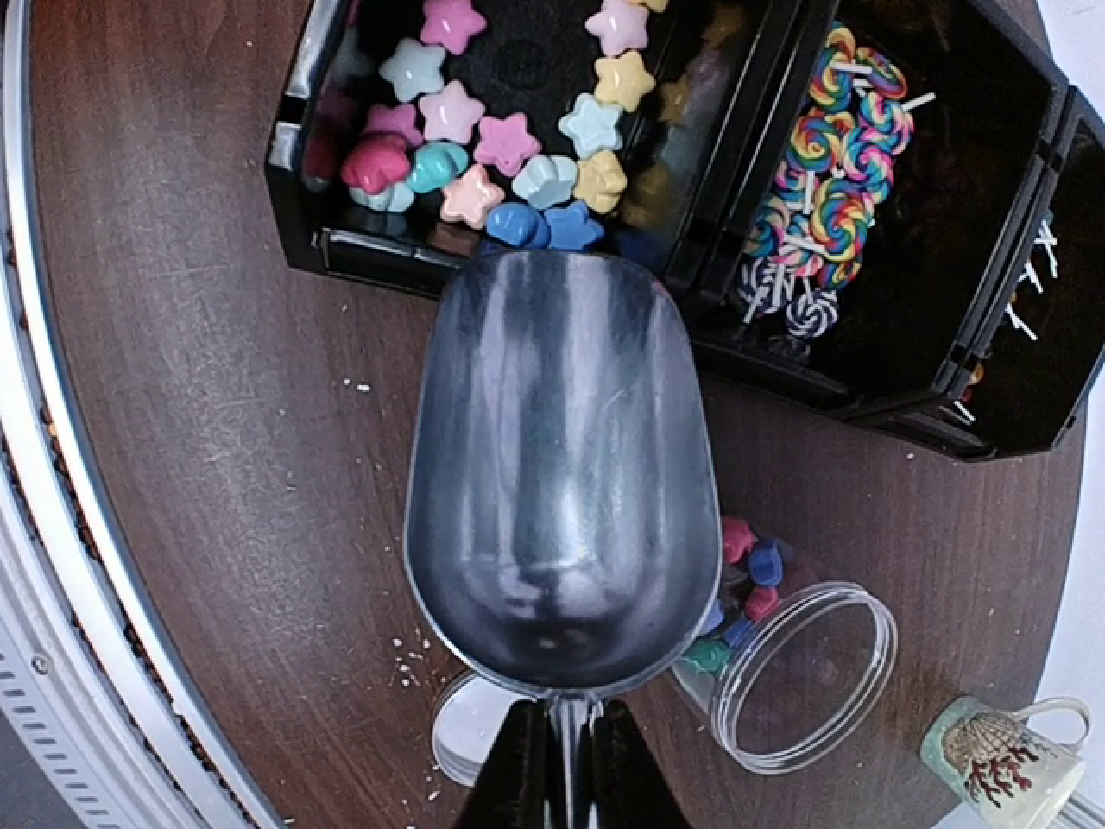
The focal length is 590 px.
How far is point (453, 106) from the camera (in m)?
0.181
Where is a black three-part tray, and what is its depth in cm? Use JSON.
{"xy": [1003, 156], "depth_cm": 16.6}
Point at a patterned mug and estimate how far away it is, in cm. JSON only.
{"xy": [1014, 776], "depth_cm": 30.0}
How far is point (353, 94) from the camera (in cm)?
15.2
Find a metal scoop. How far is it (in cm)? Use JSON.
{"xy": [565, 522], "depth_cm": 10.2}
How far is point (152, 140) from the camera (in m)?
0.177
